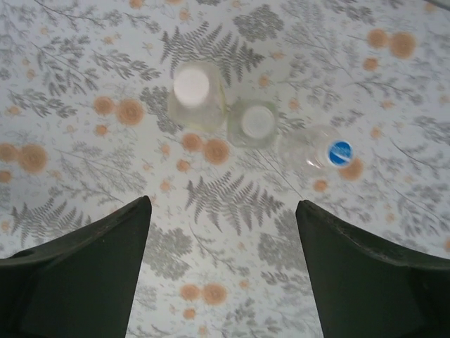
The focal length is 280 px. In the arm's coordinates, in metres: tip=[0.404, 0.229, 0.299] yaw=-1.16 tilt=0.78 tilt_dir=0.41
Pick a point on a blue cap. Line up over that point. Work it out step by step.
Blue cap: at (339, 151)
Going straight down, the gripper lands at: (226, 164)
Gap right in the image ≈ 0.115 m
Gap up in the image ≈ 0.025 m
Image right, in the arm's axes = (cos(yaw), sin(yaw)) = (cos(-1.16), sin(-1.16)) = (0.399, -0.917)
Image up, in the arm's axes = (-sin(yaw), cos(yaw)) = (0.917, 0.399)
Move = gap right · image right + gap up · image up = 0.115 · (0.399, -0.917) + 0.025 · (0.917, 0.399) = (0.069, -0.095) m
New position = tip + move = (0.404, 0.229) + (0.069, -0.095) = (0.473, 0.134) m
Distance to move = √(0.069² + (-0.095)²) = 0.117 m
Lined up to begin with (within 0.02 m)? 0.117 ≥ 0.02, so no
